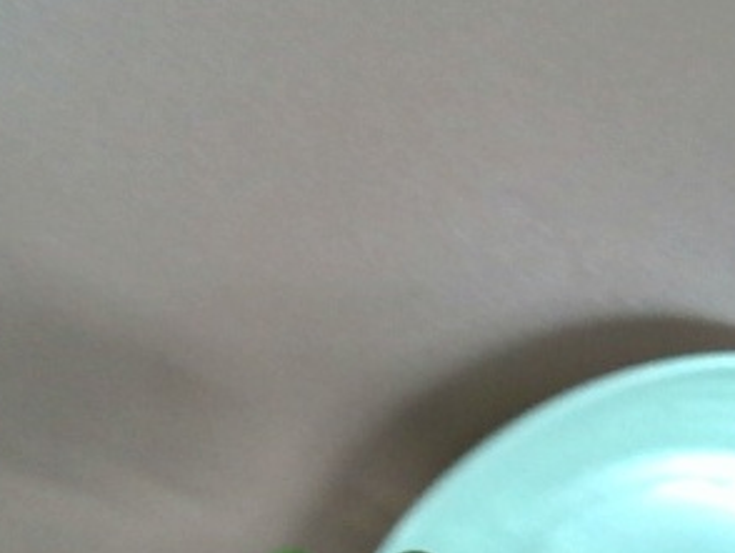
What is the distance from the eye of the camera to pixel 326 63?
226 millimetres

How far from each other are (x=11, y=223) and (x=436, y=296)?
0.325ft

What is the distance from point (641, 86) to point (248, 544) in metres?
0.148

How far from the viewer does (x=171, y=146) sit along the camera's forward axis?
0.734ft

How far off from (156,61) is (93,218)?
0.038 meters

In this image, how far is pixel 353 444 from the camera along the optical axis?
23.8cm

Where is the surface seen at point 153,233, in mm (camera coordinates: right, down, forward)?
(-49, -10, 226)

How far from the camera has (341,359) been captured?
23.5cm

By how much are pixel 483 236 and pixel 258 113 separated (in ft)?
0.199

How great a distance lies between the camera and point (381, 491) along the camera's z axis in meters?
0.240

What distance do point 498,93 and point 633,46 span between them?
0.117 feet

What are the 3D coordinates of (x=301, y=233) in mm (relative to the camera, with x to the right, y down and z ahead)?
(-15, -10, 230)

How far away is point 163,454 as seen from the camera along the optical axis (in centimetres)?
23.2

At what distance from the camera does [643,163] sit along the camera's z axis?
239 millimetres

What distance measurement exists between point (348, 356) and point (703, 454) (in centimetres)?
9.4

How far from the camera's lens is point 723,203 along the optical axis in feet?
0.796

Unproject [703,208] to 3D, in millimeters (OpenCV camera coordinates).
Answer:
(85, -17, 242)

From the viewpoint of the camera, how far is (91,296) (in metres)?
0.225
